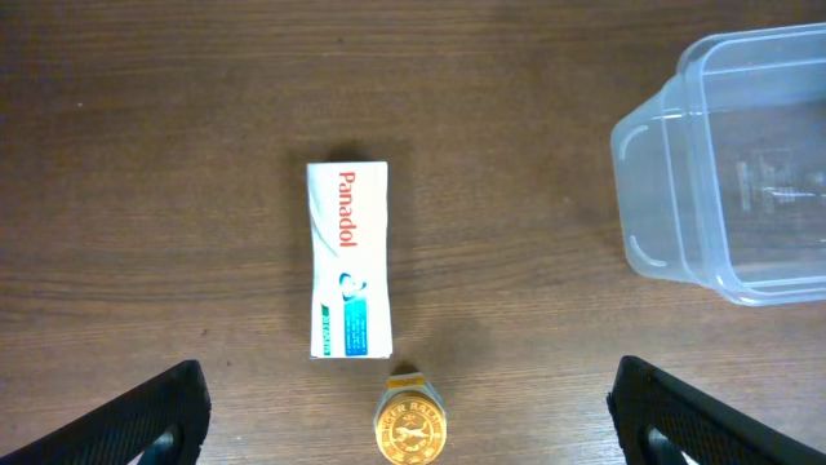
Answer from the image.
The small gold-lidded jar at column 411, row 417 sits fifteen centimetres from the gripper's fingertips.
The gap between the jaw tips and the container at column 753, row 211 is about thirty-two centimetres.
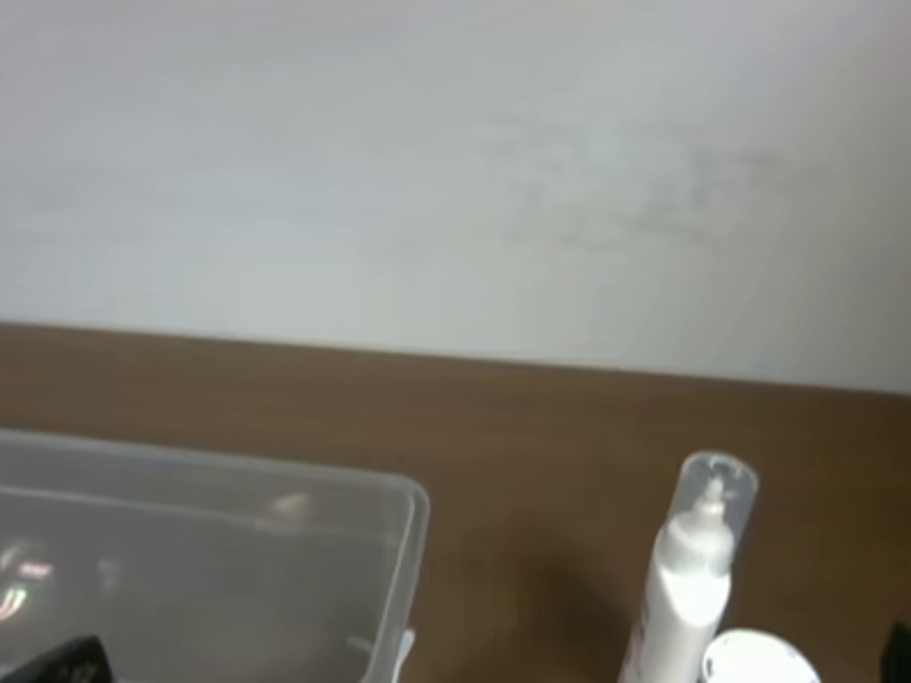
The white bottle at column 688, row 581 sits twenty-two centimetres from the gripper's fingertips.
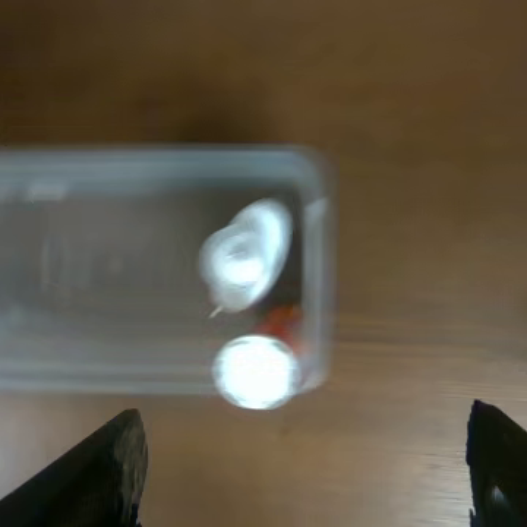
The container at column 15, row 283 sits thirty-three centimetres from the gripper's fingertips.
